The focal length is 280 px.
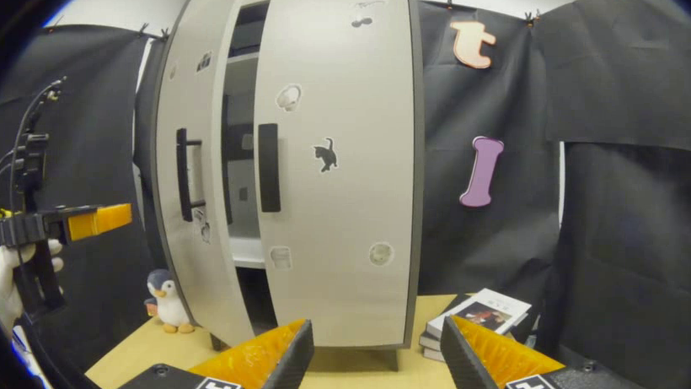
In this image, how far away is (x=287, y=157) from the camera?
40.0 centimetres

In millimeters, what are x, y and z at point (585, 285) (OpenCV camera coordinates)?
(772, 316, 566)

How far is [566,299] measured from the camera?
2.128 feet

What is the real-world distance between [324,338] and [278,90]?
506mm

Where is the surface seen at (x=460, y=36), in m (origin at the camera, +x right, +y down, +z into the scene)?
(0.437, -0.742, 0.847)

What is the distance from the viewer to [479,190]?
0.924 metres

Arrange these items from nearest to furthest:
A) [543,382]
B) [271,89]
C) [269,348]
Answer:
[543,382]
[269,348]
[271,89]

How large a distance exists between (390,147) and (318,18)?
0.289m

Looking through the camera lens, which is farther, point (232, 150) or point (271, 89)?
point (232, 150)

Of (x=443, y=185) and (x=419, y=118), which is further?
(x=443, y=185)

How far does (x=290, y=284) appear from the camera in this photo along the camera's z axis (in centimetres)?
43.2

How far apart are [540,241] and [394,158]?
89.6 cm

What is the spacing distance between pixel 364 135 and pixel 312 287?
29.3 centimetres

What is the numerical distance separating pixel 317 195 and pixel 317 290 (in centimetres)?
18.5

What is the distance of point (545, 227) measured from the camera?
86.8 cm

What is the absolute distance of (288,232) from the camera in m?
0.417

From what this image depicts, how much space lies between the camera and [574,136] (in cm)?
66.3

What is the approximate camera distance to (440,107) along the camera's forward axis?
0.904m

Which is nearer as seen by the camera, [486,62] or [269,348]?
[269,348]

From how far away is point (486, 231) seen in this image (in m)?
0.940

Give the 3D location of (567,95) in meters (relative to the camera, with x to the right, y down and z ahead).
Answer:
(0.783, -0.440, 0.670)

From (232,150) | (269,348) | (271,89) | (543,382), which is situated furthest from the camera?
(232,150)

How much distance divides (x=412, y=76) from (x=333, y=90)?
5.02 inches
